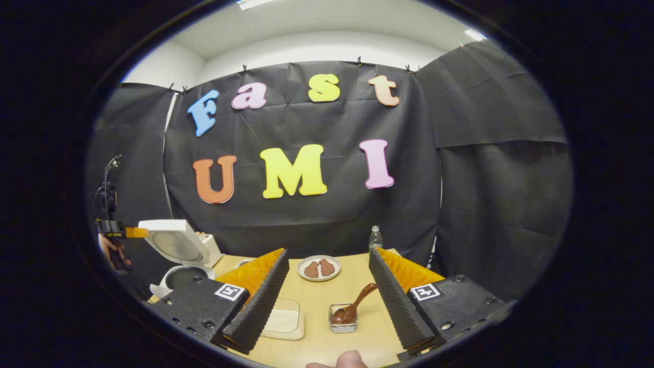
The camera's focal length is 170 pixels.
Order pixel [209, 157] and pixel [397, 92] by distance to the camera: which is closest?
Pixel [209, 157]
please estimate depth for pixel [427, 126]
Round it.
~95 cm
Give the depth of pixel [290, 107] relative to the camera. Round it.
~89 cm
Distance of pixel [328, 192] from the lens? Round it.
~91 cm
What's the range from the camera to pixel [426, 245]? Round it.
~94 cm
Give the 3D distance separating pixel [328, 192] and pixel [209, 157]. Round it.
~77 cm
